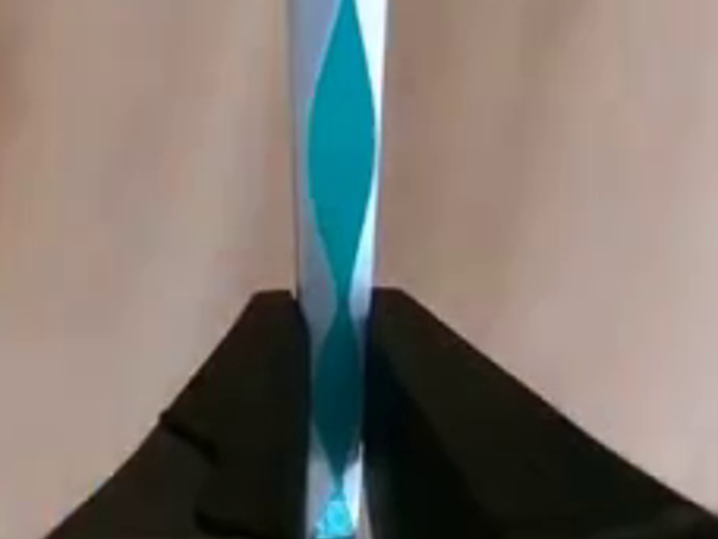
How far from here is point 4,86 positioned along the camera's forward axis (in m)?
0.16

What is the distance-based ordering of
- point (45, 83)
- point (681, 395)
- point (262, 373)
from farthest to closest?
1. point (681, 395)
2. point (45, 83)
3. point (262, 373)

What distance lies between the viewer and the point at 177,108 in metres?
0.17

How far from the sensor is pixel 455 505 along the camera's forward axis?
0.07 m

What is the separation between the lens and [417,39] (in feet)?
0.58

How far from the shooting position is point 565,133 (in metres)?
0.19

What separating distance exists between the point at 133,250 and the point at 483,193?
6.4 cm

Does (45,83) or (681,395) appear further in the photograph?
(681,395)

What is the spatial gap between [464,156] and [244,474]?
0.13 m

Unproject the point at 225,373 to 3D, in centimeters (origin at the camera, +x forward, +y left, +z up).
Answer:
(8.3, 1.1, -0.8)

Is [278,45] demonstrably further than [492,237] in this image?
No

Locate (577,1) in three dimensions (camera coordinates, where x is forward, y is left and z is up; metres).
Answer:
(0.187, -0.039, 0.049)

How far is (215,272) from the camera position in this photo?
6.86 inches

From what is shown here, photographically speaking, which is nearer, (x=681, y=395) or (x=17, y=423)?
(x=17, y=423)

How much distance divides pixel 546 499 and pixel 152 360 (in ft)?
0.38

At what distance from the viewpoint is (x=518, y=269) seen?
7.63 inches

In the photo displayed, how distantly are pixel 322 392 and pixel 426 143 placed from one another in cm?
9.9

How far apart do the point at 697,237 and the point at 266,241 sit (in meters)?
0.09

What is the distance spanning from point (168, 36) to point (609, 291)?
0.10 meters

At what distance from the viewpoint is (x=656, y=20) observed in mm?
193

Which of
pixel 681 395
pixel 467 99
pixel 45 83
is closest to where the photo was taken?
pixel 45 83

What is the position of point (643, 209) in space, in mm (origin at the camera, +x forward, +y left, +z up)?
(200, -53, 12)

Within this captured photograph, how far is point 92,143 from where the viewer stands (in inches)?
6.41
